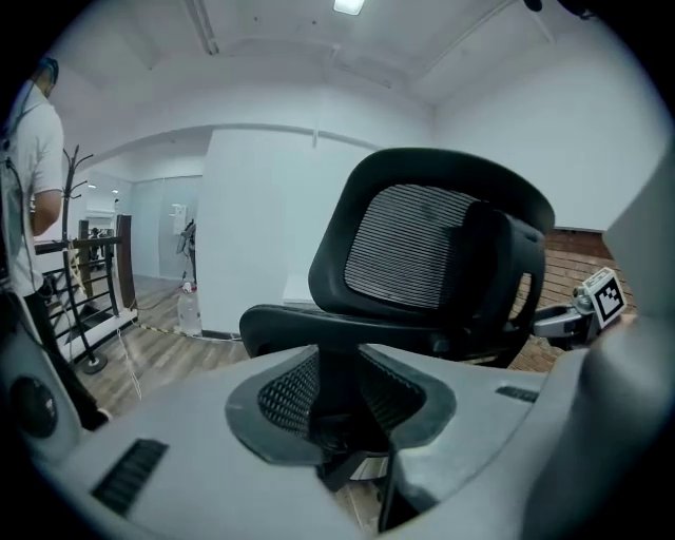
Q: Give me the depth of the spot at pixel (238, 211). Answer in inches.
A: That's 47.9 inches.
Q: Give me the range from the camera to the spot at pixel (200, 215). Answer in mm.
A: About 1129 millimetres from the camera.
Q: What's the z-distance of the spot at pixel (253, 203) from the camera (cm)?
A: It's about 123.6 centimetres away.
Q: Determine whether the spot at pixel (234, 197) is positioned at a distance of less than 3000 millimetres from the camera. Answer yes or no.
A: Yes.
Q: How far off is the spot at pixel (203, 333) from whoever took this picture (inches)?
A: I'd say 51.3 inches.
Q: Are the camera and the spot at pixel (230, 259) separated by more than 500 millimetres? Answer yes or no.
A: Yes.
